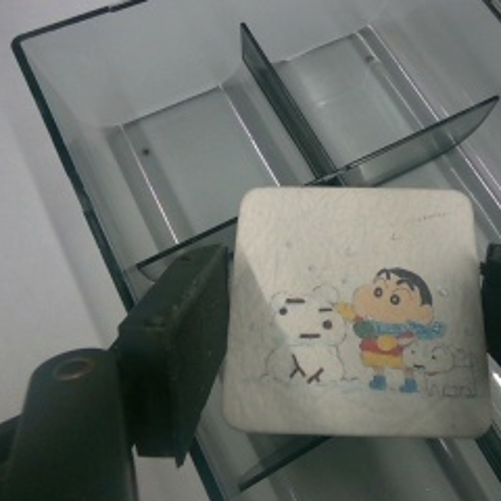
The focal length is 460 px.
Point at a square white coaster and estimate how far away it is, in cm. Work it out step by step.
Position in the image: (355, 360)
Endpoints: (232, 312), (481, 312)
Size in pixels = 481 - 232 = 249 px
Actual size ~ 5.2 cm
Depth = focal length * actual size / size in pixels = 460 * 5.2 / 249 = 9.6 cm
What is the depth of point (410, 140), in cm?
13.3
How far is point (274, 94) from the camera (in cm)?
14.9
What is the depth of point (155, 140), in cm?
15.6
